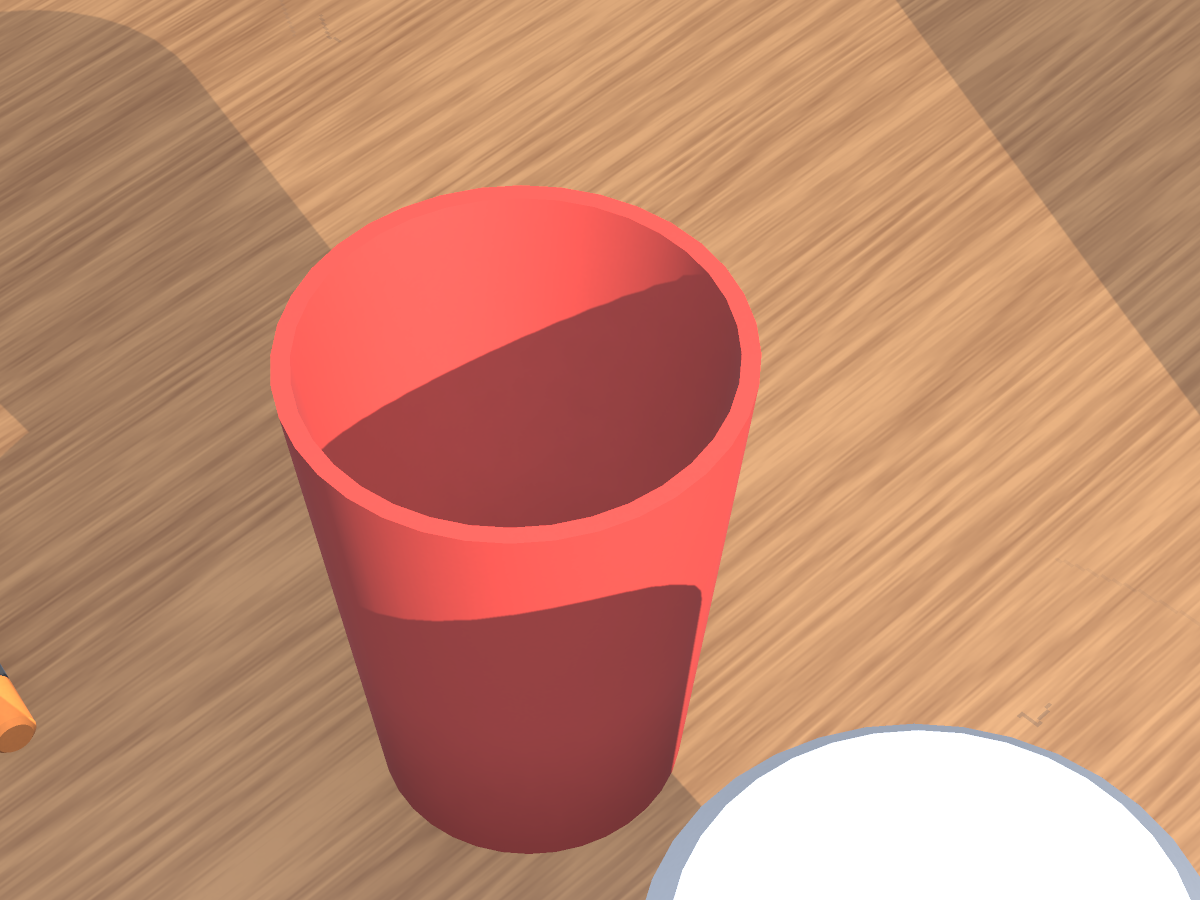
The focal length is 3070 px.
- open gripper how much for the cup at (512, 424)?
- 7.0 cm
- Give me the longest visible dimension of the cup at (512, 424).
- 11.0 cm
